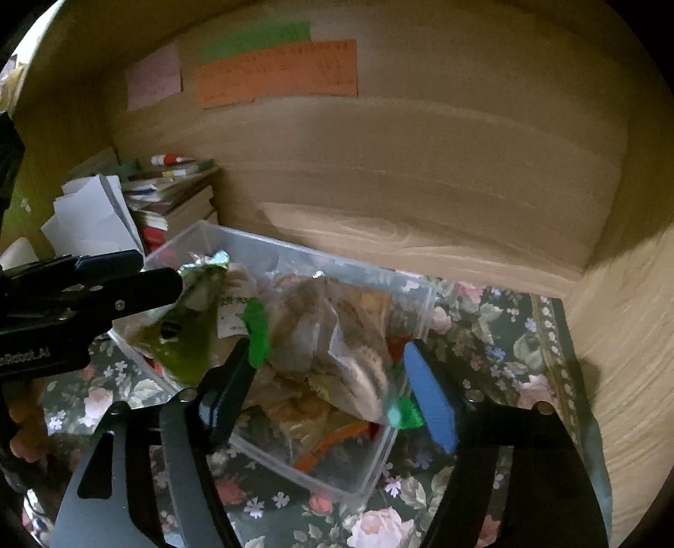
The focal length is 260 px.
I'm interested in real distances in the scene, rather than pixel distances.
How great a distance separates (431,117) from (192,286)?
0.247 metres

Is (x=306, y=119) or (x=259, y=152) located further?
(x=259, y=152)

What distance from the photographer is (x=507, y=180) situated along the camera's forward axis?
0.674ft

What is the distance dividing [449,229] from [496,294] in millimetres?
98

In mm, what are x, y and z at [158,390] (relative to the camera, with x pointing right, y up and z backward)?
(-156, -101, -184)

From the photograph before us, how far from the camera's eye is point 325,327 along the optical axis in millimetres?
144

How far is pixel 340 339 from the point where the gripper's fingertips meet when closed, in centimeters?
1.1

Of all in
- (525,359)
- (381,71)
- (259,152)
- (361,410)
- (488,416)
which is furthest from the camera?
(259,152)

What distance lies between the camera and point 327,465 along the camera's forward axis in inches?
5.87

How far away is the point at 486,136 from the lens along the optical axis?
188 mm

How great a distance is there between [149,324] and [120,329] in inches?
1.19

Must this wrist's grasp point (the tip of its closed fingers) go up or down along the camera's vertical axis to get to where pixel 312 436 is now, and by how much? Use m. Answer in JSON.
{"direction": "down", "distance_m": 0.053}

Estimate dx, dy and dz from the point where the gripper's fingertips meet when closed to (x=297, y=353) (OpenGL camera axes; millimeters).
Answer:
(-19, -4, -12)

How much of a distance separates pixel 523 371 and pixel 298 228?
0.314 metres

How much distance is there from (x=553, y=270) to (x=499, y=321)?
0.108m

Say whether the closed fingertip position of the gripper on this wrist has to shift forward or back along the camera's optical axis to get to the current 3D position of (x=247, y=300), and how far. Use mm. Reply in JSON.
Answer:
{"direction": "forward", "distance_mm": 33}

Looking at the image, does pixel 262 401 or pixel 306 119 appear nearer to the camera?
pixel 262 401

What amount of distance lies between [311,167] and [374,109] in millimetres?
98

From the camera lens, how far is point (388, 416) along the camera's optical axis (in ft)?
0.378

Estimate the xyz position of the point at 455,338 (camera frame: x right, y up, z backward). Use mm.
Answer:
(125, -58, -233)

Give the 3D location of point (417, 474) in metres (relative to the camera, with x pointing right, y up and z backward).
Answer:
(0.062, -0.138, -0.139)

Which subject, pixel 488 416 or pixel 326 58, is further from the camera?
pixel 326 58

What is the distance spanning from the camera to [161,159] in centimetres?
29.8

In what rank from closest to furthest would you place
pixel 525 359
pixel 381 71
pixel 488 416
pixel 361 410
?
pixel 488 416
pixel 361 410
pixel 381 71
pixel 525 359

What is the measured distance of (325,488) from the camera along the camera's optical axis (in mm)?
85

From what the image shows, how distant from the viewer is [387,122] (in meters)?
0.216

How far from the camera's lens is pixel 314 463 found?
0.125 metres
